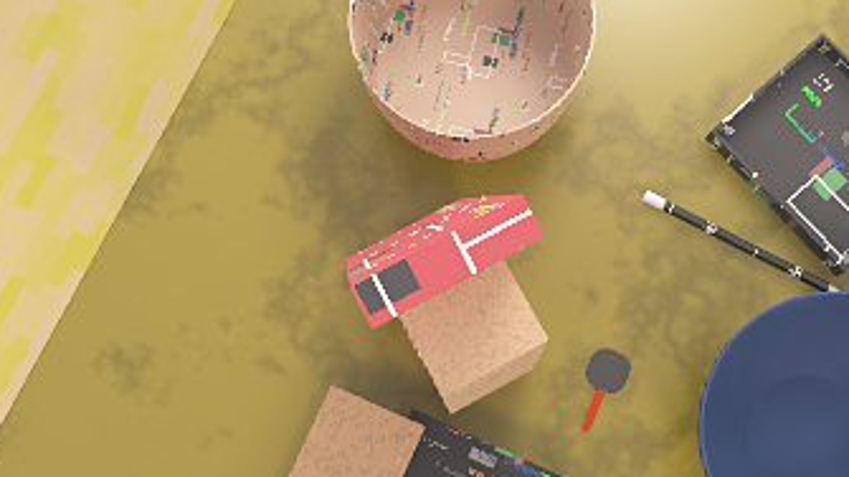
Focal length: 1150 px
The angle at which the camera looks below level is 78°.
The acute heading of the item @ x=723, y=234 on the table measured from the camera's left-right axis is 28°.
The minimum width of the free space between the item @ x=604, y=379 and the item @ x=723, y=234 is 3.8 inches.
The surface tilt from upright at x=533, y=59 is 90°.
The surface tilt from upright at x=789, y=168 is 90°.
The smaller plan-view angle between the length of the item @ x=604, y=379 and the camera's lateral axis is 66°.
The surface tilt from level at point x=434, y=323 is 0°.
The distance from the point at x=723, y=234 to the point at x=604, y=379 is 4.8 inches.
